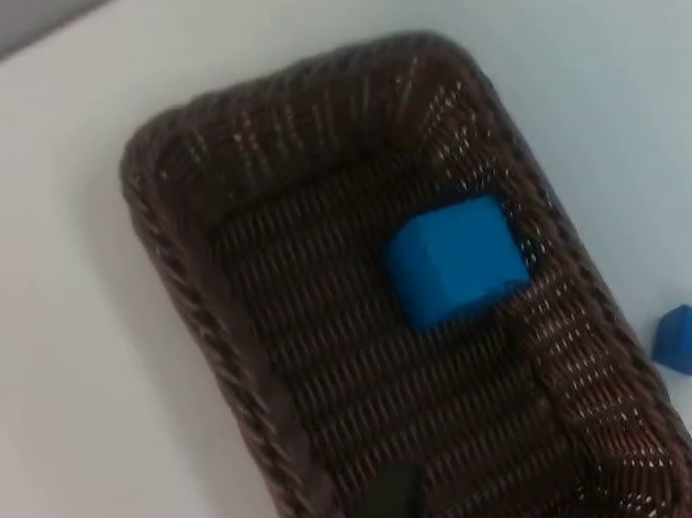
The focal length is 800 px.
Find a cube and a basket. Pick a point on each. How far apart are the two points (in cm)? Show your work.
Cube: at (453, 262), depth: about 39.5 cm
Basket: at (172, 253), depth: about 36.3 cm
Offset in the image plane: about 12.7 cm
Depth offset = 39.5 - 36.3 = 3.2 cm
Total distance = sqrt(offset in the image plane^2 + depth offset^2) = sqrt(12.7^2 + 3.2^2) = 13.1 cm
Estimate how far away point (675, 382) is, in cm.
48.4
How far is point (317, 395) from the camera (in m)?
0.416
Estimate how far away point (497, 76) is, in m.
0.514
